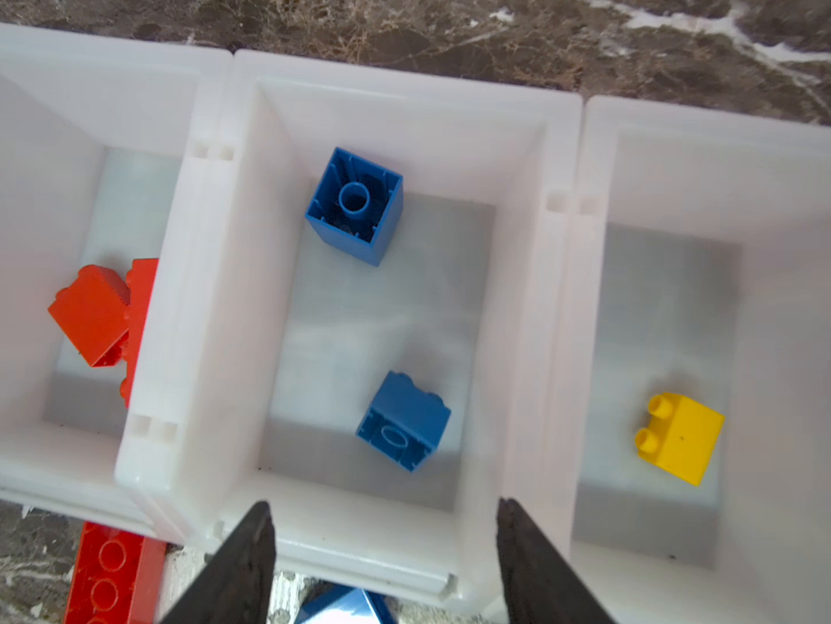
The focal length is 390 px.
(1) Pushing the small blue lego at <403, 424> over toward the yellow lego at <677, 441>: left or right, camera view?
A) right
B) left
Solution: A)
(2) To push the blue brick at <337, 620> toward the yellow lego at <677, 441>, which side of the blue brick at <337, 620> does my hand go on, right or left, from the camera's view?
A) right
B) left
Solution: B)
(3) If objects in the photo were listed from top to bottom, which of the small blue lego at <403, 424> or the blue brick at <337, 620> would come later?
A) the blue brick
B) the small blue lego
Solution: A)
